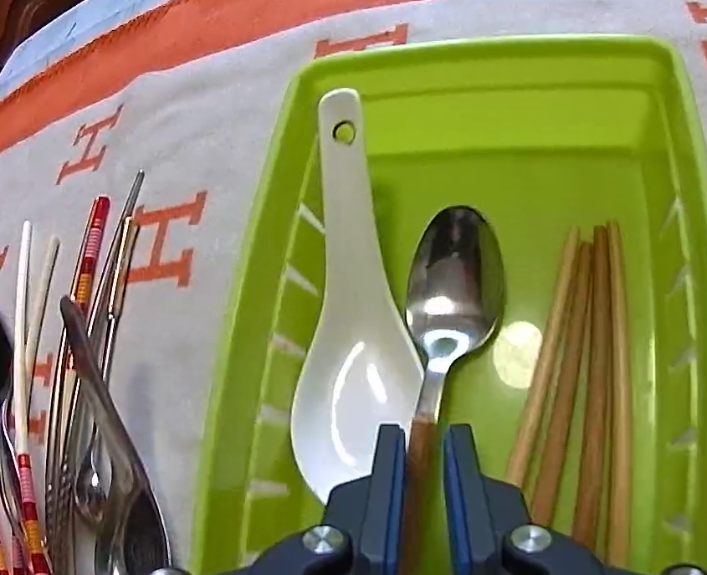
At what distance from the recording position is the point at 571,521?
118 millimetres

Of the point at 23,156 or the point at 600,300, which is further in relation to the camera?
the point at 23,156

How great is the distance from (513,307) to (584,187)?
4.8 centimetres

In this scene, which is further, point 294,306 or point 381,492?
point 294,306

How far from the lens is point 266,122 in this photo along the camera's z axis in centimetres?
22.1

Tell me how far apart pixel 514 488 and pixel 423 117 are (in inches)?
4.73

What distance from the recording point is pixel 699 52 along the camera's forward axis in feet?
0.52

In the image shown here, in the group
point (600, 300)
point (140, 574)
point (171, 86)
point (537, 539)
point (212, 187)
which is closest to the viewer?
point (537, 539)

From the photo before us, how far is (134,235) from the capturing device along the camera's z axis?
0.739 ft

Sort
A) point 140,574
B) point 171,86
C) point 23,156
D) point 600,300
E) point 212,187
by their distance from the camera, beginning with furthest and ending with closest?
point 23,156, point 171,86, point 212,187, point 140,574, point 600,300

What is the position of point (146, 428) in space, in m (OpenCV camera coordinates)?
(-0.082, 0.054, 0.184)

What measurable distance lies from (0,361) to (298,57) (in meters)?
0.22

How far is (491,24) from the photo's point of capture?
0.20 m

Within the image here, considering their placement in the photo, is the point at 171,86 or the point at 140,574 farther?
the point at 171,86

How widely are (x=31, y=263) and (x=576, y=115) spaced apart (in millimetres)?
288

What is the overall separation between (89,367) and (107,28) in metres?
0.33

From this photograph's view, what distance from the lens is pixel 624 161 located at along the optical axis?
0.15 meters

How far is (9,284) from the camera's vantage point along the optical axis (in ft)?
0.86

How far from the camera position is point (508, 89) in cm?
14.5

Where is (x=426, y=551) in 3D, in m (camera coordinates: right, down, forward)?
(0.019, 0.074, 0.130)

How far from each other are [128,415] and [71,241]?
11.3 centimetres

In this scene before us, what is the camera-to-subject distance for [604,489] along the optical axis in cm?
11.7

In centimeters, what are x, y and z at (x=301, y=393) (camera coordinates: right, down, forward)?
(-1.5, 3.0, 14.5)
